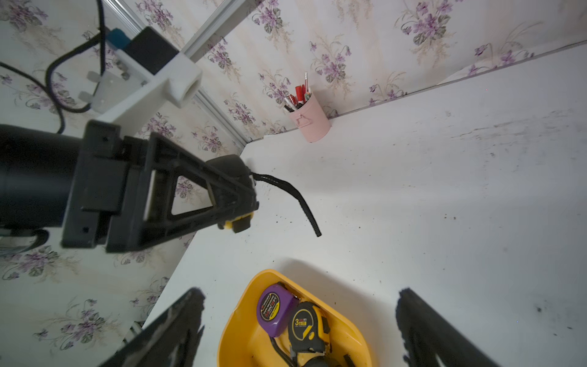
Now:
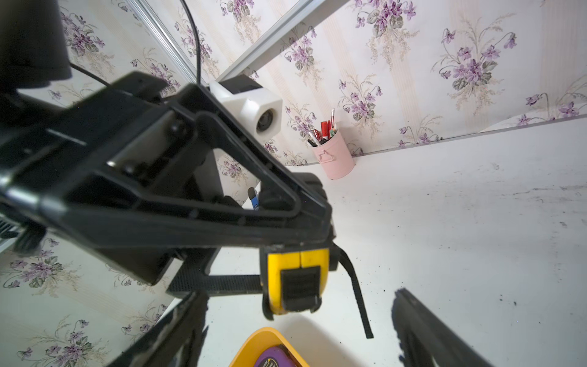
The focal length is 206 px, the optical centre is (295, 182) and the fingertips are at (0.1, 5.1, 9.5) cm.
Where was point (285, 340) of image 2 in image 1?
[282, 276]
